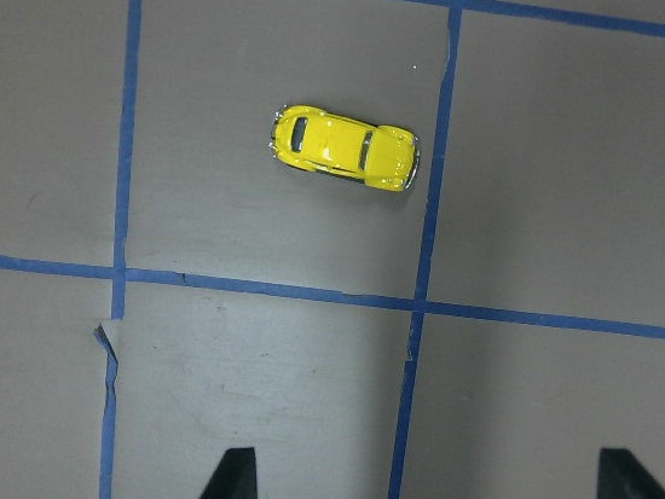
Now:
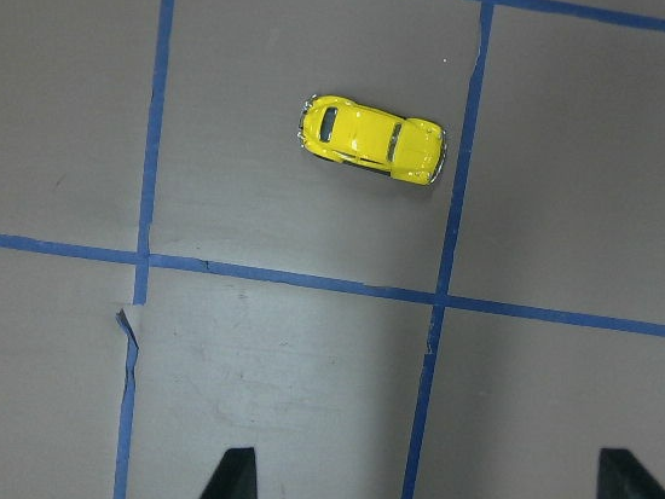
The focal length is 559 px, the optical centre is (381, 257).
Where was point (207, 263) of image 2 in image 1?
[184, 276]
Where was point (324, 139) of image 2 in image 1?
[295, 149]
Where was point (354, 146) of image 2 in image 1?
[326, 155]
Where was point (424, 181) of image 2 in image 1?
[399, 188]
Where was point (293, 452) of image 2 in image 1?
[276, 462]
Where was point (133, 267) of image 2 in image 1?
[110, 282]
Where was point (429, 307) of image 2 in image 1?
[409, 313]
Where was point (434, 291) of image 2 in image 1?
[413, 298]
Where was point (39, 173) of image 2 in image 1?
[12, 191]
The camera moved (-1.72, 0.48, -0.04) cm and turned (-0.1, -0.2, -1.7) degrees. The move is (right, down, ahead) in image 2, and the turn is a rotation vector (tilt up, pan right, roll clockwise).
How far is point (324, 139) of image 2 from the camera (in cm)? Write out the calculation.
In image 1: (295, 149)
Lens distortion: small
Without the rotation = (295, 149) rotated by (0.1, 0.2, 1.7) degrees = (300, 146)
Shift in x = 300 − 324 = -24 px
Pixels from centre = 300 − 381 = -81 px
Depth = (focal length × move right − pixels from centre × move ahead) / shift = (559 × (-1.72) − (-81) × (-0.04)) / (-24) = (-961.48 − 3.24) / (-24) = -964.72 / (-24) = 40.2 cm
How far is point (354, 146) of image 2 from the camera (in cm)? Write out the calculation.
In image 1: (326, 155)
Lens distortion: small
Without the rotation = (326, 155) rotated by (0.1, 0.2, 1.7) degrees = (331, 152)
Shift in x = 331 − 354 = -23 px
Pixels from centre = 331 − 381 = -50 px
Depth = (focal length × move right − pixels from centre × move ahead) / shift = (559 × (-1.72) − (-50) × (-0.04)) / (-23) = (-961.48 − 2) / (-23) = -963.48 / (-23) = 41.9 cm
